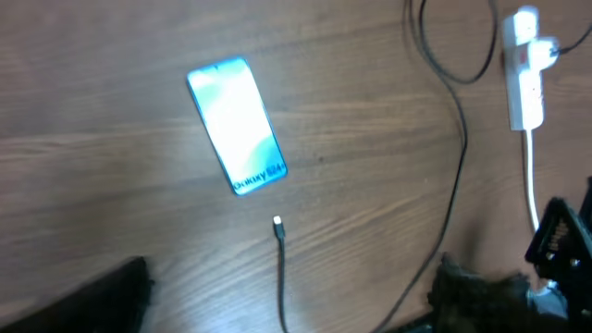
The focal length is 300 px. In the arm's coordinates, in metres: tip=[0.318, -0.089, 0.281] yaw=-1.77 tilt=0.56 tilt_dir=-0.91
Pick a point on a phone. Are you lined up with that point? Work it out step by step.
Phone: at (223, 86)
Going straight down, the gripper lands at: (205, 185)
Offset right in the picture ≈ 0.019 m
Offset up in the picture ≈ 0.118 m
Picture right, in the arm's axes = (cos(yaw), sin(yaw)) = (cos(-1.77), sin(-1.77)) = (-0.198, -0.980)
Picture up, in the arm's axes = (-sin(yaw), cos(yaw)) = (0.980, -0.198)
Move = offset right * picture right + offset up * picture up = 0.019 * (-0.198, -0.980) + 0.118 * (0.980, -0.198) = (0.112, -0.042) m
New position = tip + move = (0.318, -0.089) + (0.112, -0.042) = (0.430, -0.131) m
Distance to move = sqrt(0.112^2 + (-0.042)^2) = 0.120 m
Lined up (within 0.02 m)? 0.120 >= 0.02, so no
